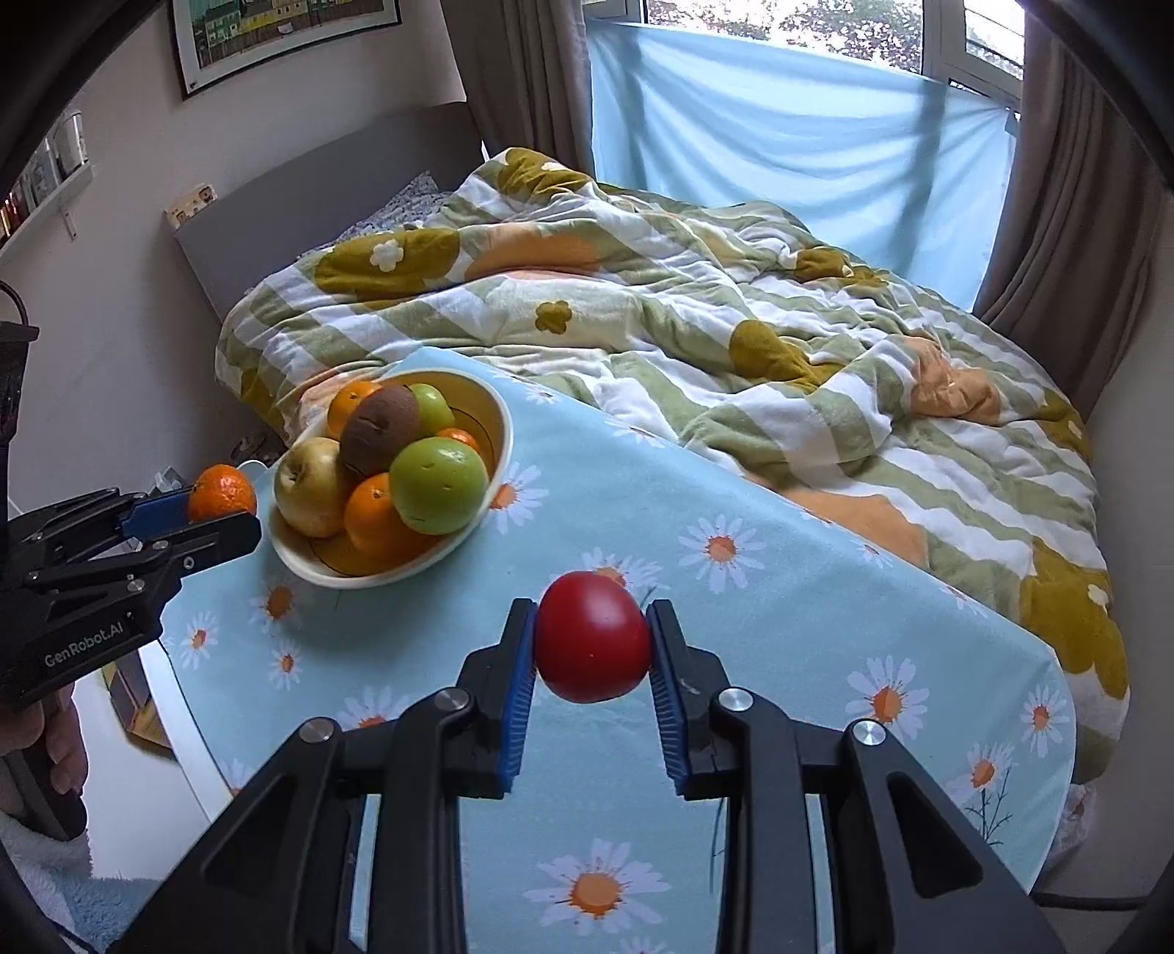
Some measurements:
<question>If the red tomato-like fruit seen at (593,650)'s image x-coordinate (increasing rightward) were mistakenly reported using the kiwi's, would the value be too small or too large?
A. too large
B. too small</question>
<answer>B</answer>
<question>Counting pixel rows from the top of the image, which of the red tomato-like fruit seen at (593,650) or the kiwi has the higher row index?
A. the kiwi
B. the red tomato-like fruit</question>
<answer>B</answer>
<question>Where would you grab the grey headboard seen at (250,233), its left or right side, to pull it out toward the nearest side edge of the image?
A. right
B. left</question>
<answer>B</answer>
<question>Rebuilding this photo as paper cutout layers, should the kiwi be placed in front of the red tomato-like fruit seen at (593,650)?
A. yes
B. no</question>
<answer>B</answer>
